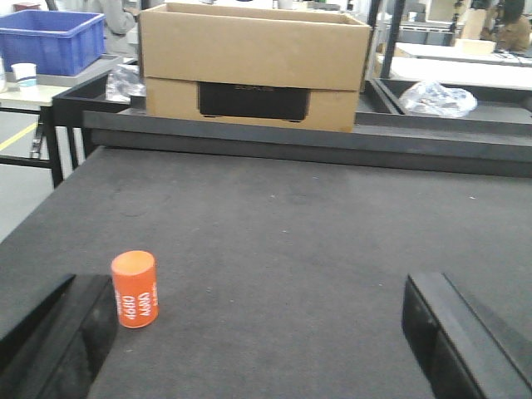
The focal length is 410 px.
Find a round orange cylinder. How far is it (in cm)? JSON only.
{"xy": [134, 266], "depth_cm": 46.5}
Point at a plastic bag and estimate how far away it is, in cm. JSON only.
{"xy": [427, 97], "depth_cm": 163.6}
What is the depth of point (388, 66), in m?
1.85
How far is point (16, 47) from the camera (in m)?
1.46
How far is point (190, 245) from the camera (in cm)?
63.5
